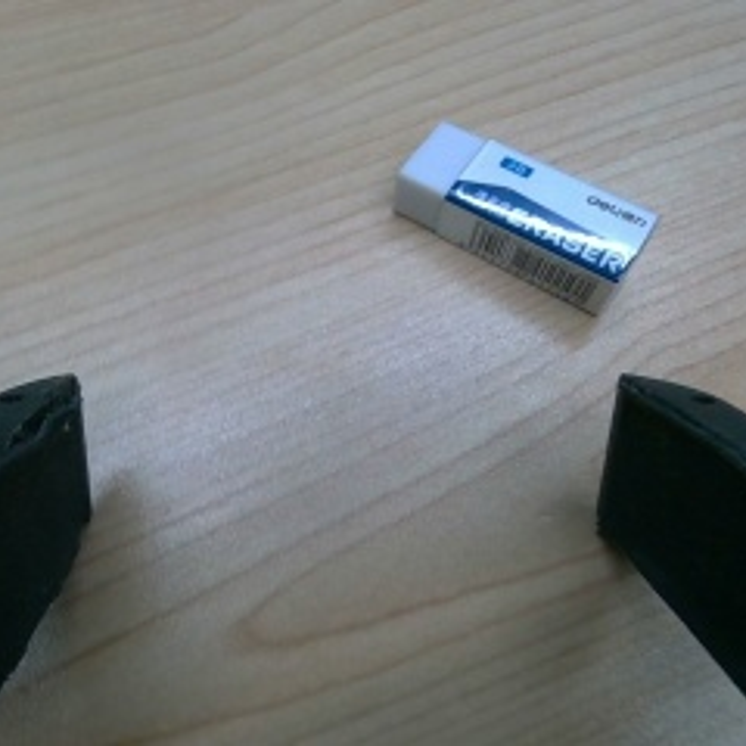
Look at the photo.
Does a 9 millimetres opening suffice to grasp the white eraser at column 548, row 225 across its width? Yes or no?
No.
